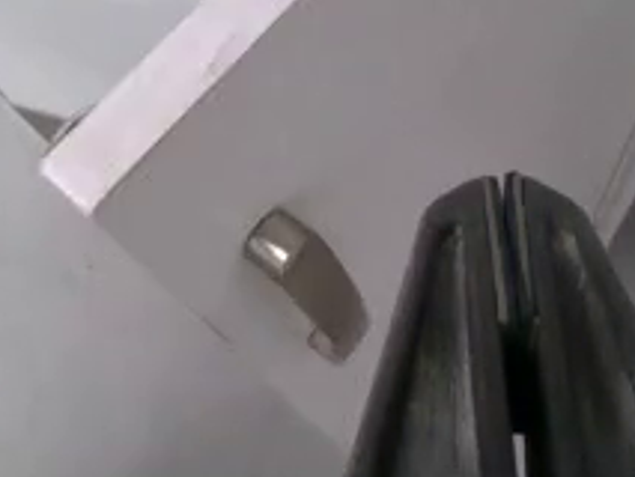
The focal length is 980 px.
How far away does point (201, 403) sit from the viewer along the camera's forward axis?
1067mm

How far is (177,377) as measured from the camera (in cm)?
108.0

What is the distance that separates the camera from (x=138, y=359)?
1.09 m

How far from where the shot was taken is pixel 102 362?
110.2 cm

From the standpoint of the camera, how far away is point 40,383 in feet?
3.63
